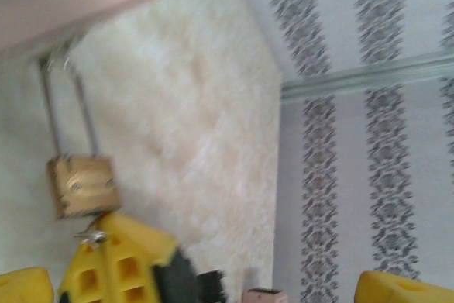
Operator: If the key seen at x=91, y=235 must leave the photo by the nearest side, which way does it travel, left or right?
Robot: left
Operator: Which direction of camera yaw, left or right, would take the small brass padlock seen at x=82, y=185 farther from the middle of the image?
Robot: right
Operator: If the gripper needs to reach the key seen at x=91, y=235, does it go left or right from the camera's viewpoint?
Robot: left
